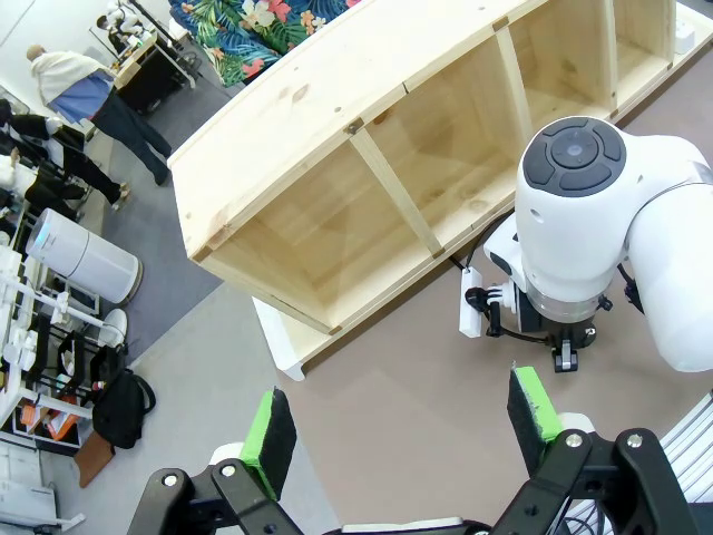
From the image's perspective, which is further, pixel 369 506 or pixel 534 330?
pixel 369 506

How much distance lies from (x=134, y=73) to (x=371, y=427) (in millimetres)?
3921

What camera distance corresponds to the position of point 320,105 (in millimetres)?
393

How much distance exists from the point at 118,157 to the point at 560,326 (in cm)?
450.9

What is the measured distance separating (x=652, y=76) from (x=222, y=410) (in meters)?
1.932

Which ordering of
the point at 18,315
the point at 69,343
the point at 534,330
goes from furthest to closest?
1. the point at 69,343
2. the point at 18,315
3. the point at 534,330

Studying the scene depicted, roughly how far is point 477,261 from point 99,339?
2.560m

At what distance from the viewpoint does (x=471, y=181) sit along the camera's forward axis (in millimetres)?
582

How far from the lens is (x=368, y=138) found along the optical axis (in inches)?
14.66

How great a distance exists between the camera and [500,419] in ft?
1.620

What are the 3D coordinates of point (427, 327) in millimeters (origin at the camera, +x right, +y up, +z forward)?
(107, -81, 597)

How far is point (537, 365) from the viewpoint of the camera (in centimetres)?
50.0

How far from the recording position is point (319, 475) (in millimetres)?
576

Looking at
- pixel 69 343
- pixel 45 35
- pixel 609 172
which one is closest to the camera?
pixel 609 172

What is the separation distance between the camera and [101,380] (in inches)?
83.16

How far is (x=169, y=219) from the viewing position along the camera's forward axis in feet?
8.464

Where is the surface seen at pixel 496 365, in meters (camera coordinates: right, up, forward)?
(0.194, -0.127, 0.527)

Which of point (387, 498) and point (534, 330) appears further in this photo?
point (387, 498)

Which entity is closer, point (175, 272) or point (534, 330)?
point (534, 330)

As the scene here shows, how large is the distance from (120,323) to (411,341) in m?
2.312

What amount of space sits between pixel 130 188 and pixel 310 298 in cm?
329.6

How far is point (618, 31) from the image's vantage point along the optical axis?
1.809 feet

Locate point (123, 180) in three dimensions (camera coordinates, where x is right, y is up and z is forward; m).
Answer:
(-2.232, 0.894, 3.360)
